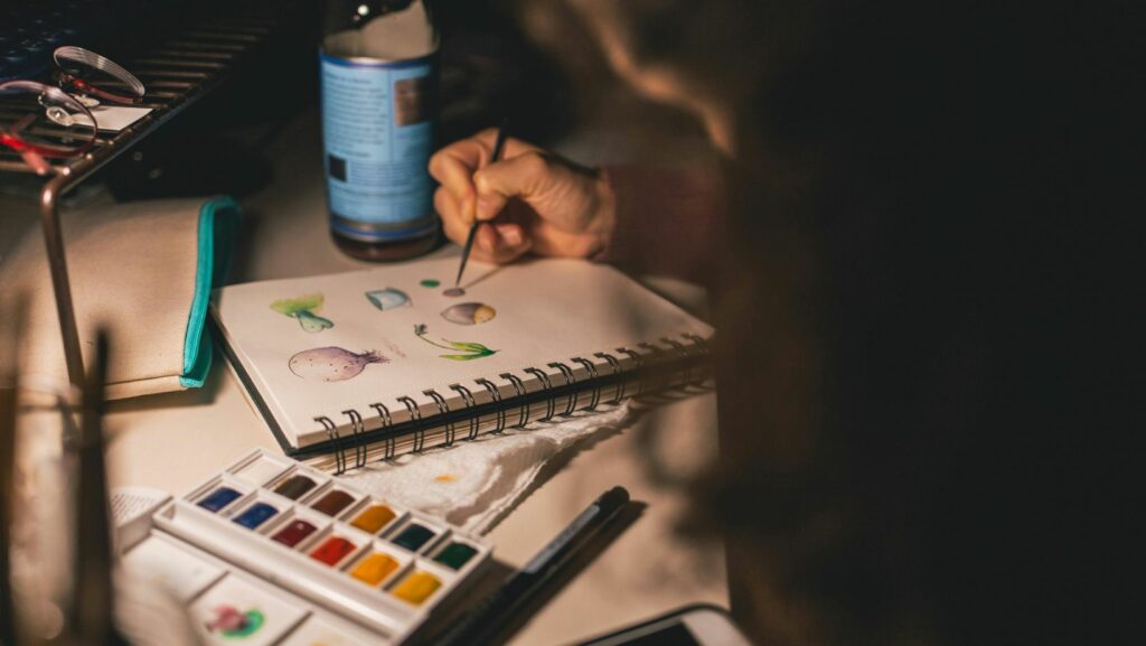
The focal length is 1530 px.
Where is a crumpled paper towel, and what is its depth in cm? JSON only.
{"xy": [487, 468], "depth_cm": 71.5}
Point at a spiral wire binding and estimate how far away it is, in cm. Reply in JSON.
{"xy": [520, 391], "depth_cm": 75.5}
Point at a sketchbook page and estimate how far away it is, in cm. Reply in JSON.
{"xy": [432, 334], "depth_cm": 81.2}
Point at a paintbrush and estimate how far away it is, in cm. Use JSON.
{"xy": [476, 221], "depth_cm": 89.2}
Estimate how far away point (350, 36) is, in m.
0.92
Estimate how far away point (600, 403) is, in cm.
77.6
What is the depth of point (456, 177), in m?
0.90
